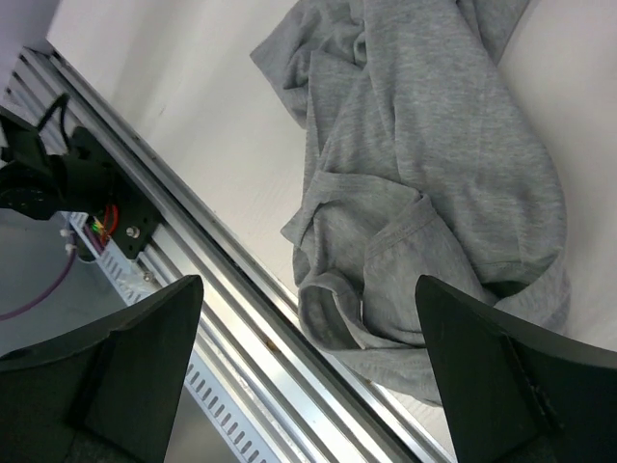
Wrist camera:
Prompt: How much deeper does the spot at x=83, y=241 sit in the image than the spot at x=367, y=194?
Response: 0.207 metres

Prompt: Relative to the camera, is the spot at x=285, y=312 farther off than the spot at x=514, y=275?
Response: yep

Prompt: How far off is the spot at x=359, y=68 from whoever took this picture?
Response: 0.298 metres

